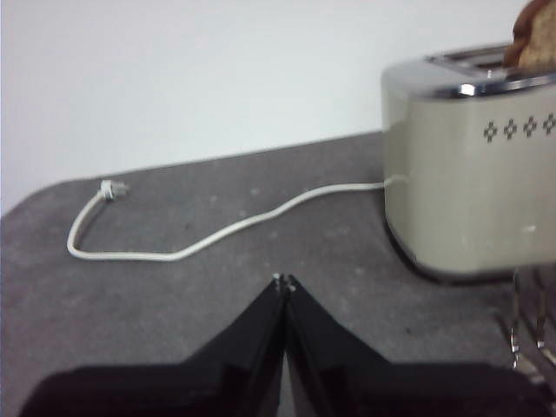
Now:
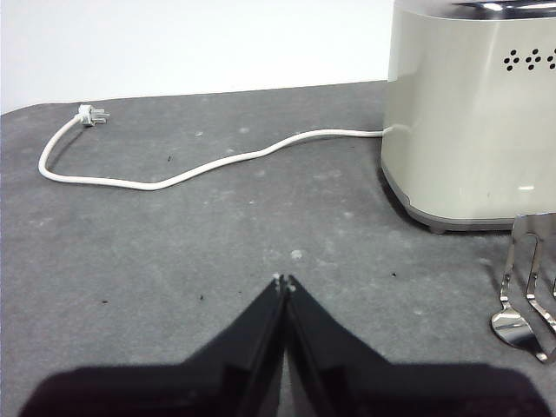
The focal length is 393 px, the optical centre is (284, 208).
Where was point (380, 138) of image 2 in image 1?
[383, 191]
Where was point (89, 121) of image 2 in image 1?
[110, 196]
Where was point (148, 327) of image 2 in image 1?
hidden
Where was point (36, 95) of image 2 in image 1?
[61, 173]
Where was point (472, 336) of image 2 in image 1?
hidden
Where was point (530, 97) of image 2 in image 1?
[513, 158]
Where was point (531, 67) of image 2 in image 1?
[509, 135]
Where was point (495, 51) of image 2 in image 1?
[474, 124]
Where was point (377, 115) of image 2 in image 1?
[379, 166]
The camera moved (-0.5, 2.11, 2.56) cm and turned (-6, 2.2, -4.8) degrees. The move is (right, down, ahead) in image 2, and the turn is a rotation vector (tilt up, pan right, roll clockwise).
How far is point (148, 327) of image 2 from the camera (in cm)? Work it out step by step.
In image 1: hidden, so can't triangulate
Depth ≈ 27.4 cm
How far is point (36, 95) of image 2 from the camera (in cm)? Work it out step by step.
In image 1: (61, 173)
Lens distortion: small
Corrected for the turn = (61, 173) rotated by (6, -2.2, 4.8) degrees = (42, 110)
Disparity in y = 110 − 95 = 15 px
Pixels from centre = 110 − 208 = -98 px
Depth = (focal length × move down − pixels from centre × move ahead) ÷ disparity = (393 × 2.11 − (-98) × 2.56) ÷ 15 = (829.23 − (-250.88)) ÷ 15 = 1080.11 ÷ 15 = 72.0 cm
